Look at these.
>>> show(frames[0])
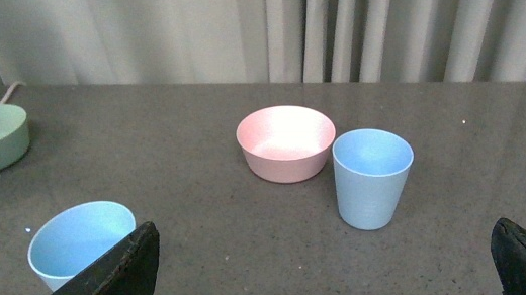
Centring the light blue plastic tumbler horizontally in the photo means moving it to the left.
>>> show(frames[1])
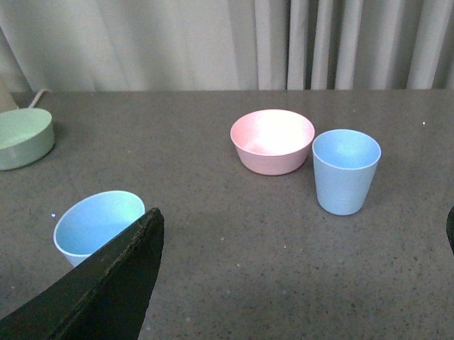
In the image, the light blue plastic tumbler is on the right.
